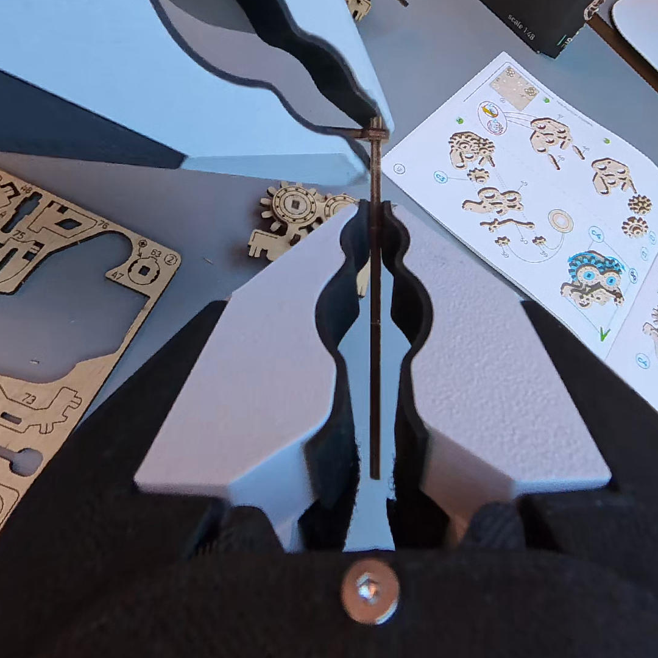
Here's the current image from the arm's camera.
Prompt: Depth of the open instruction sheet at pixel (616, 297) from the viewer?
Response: 24.8 centimeters

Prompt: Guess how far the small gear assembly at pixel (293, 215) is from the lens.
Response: 21.0 centimeters

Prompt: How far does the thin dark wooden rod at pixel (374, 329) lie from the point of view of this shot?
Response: 14.7 centimeters

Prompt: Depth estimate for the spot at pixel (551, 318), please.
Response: 8.8 centimeters

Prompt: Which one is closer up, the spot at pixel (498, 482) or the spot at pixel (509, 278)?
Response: The spot at pixel (498, 482)

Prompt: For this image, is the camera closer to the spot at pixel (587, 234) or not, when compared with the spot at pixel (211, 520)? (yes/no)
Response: No

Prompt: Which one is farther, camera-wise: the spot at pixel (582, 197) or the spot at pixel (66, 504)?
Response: The spot at pixel (582, 197)

